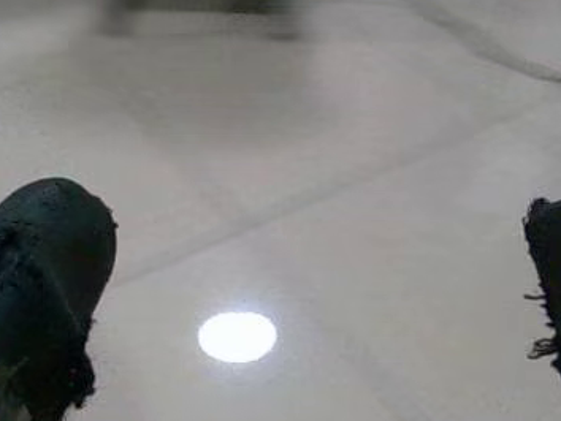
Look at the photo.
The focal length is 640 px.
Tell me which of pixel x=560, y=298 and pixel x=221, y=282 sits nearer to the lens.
pixel x=560, y=298
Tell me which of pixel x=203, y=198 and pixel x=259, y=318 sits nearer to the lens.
pixel x=259, y=318
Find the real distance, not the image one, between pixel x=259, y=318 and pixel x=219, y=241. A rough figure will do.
138 mm
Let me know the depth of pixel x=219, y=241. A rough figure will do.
894 mm
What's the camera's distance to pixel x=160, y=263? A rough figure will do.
863 mm
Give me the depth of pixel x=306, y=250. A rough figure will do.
888 mm
